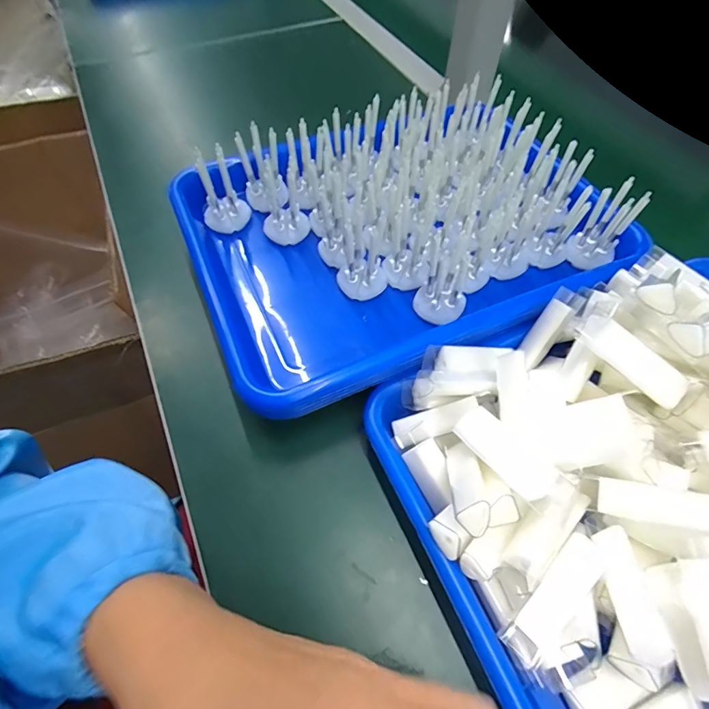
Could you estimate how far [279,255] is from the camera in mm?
363

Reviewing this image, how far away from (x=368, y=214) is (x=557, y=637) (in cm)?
29.3

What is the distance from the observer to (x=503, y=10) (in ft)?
1.364

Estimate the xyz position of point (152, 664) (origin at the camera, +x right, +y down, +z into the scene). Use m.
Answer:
(-0.075, 0.116, 0.157)

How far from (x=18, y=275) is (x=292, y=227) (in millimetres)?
617

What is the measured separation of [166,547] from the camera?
0.205 metres

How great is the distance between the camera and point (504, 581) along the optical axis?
0.221 meters

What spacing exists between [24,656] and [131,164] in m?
0.529

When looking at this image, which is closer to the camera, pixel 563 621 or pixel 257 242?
pixel 563 621

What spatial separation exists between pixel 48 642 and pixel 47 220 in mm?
716

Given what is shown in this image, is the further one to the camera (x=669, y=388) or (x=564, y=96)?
(x=564, y=96)

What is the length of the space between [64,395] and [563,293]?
1.599 feet

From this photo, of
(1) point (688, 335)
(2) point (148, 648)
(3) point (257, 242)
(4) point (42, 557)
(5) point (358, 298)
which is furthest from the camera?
(3) point (257, 242)

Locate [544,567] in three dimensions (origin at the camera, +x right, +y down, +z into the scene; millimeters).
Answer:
(94, 105, 208)

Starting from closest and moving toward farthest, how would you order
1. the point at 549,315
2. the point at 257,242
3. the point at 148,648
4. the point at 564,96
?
the point at 148,648 → the point at 549,315 → the point at 257,242 → the point at 564,96

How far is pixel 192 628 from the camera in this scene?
169 mm

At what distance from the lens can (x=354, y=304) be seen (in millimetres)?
326

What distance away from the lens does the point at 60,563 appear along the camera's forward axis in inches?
7.20

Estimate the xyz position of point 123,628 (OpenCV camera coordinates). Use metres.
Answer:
(-0.092, 0.110, 0.168)

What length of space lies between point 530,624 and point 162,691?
15.9cm

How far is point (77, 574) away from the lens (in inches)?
7.09

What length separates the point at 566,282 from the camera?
0.307 m

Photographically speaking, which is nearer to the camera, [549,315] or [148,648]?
[148,648]
